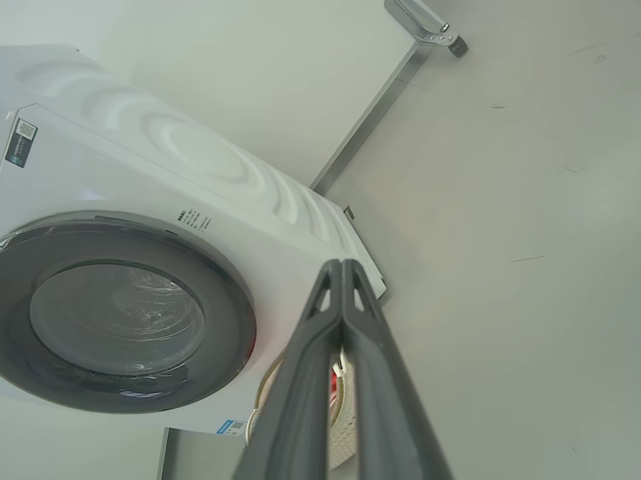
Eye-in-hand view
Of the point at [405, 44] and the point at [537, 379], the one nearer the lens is the point at [537, 379].
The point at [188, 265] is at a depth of 576 millimetres.
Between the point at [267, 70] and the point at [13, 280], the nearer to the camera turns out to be the point at [13, 280].
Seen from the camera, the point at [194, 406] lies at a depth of 804 millimetres.
